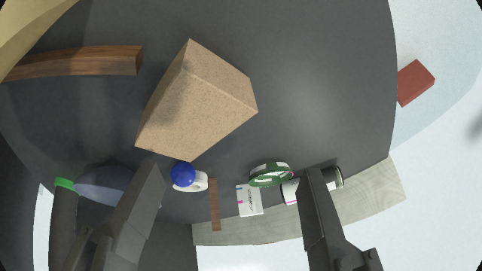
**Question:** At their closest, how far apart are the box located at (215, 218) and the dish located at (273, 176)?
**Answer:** 5.1 cm

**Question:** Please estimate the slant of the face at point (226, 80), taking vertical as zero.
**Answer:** 0°

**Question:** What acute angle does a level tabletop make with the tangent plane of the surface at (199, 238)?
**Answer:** 90°

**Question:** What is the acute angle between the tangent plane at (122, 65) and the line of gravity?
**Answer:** 90°

